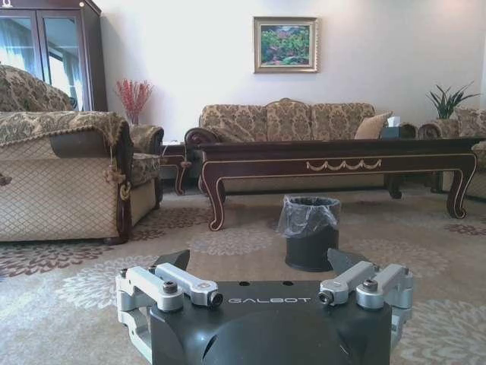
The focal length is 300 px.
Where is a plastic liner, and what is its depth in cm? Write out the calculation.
Location: (306, 216)
Edges: (280, 216), (338, 218)
Apparent size = √((338 − 280)² + (218 − 216)²) = 58 px
Real size ≈ 22.5 cm
Distance from the camera = focal length × real size / apparent size = 300 × 22.5 / 58 = 116.4 cm
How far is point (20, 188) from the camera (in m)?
1.42
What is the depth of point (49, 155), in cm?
134.2
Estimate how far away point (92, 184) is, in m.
1.44
